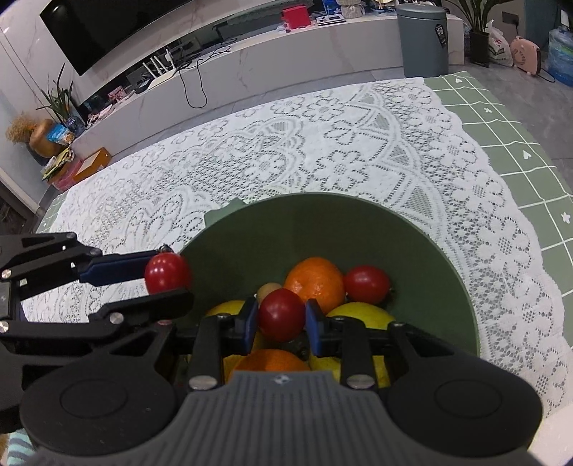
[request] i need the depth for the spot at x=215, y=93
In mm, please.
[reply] approx. 1355 mm
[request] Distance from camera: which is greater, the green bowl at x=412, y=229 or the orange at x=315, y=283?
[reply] the orange
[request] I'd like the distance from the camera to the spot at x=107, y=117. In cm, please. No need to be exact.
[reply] approx. 141 cm
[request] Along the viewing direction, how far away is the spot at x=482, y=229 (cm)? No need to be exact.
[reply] approx. 20 cm
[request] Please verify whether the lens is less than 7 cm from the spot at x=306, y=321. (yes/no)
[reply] no
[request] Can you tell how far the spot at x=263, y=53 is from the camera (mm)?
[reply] approx. 1159 mm
